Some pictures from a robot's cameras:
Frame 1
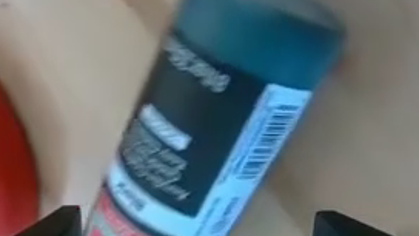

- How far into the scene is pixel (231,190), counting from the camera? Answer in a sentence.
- From the look of it, pixel (231,190) is 154 mm from the camera.
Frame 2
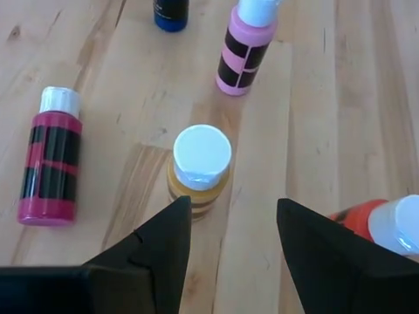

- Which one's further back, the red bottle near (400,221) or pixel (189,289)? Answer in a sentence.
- Between the red bottle near (400,221) and pixel (189,289), the one lying at greater depth is pixel (189,289).
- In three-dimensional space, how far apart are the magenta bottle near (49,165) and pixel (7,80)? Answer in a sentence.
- As the crow flies, the magenta bottle near (49,165) to pixel (7,80) is 112 mm.
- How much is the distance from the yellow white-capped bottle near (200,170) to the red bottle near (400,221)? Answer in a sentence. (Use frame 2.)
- In the real scene, the yellow white-capped bottle near (200,170) and the red bottle near (400,221) are separated by 94 mm, point to point.
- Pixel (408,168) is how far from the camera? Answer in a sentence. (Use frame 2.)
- The camera's distance to pixel (408,168) comes out to 253 mm.
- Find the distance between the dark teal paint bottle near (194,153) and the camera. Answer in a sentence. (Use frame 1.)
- In camera coordinates, the dark teal paint bottle near (194,153) has a depth of 147 mm.
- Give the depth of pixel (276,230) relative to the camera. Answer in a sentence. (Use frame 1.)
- The depth of pixel (276,230) is 197 mm.
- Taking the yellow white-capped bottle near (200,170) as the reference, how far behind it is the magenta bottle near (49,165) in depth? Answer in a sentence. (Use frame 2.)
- The depth gap between the yellow white-capped bottle near (200,170) and the farther magenta bottle near (49,165) is 58 mm.
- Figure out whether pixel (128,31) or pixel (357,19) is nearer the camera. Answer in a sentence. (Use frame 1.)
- Between pixel (128,31) and pixel (357,19), the nearer to the camera turns out to be pixel (357,19).
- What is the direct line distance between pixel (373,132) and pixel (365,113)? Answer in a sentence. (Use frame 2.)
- As the crow flies, pixel (373,132) to pixel (365,113) is 21 mm.
